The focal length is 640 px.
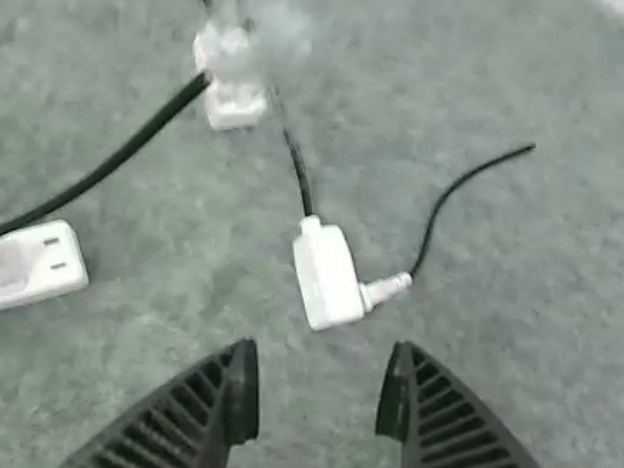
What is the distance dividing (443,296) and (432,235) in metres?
0.04

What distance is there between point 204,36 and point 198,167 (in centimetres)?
7.3

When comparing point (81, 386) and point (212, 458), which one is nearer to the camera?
point (212, 458)

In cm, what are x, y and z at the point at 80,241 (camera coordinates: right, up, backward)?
(-11.3, -0.4, -31.5)

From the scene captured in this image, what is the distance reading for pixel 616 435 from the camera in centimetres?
37.7

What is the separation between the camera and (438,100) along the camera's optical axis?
0.41 meters

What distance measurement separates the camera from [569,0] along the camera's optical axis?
1.531 ft

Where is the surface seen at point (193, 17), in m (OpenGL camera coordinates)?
(-0.067, 0.123, -0.370)

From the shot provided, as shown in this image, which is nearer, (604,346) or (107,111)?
(107,111)

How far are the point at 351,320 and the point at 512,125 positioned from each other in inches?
6.87

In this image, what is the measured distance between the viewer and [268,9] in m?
0.39

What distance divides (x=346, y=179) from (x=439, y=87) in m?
0.09

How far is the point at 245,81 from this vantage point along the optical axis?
35.2 cm

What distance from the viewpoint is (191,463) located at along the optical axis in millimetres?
96

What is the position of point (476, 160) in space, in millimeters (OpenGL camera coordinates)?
(102, 46, -402)

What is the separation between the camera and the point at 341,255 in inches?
12.74

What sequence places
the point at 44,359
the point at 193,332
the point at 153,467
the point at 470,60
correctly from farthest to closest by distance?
1. the point at 470,60
2. the point at 193,332
3. the point at 44,359
4. the point at 153,467

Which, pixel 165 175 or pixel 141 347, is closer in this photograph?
pixel 141 347

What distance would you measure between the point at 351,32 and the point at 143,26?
0.12 meters

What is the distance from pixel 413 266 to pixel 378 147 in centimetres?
7.5

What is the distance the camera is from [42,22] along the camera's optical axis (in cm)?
34.2

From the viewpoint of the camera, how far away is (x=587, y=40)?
46.1 centimetres

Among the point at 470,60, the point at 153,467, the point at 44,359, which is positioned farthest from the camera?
the point at 470,60
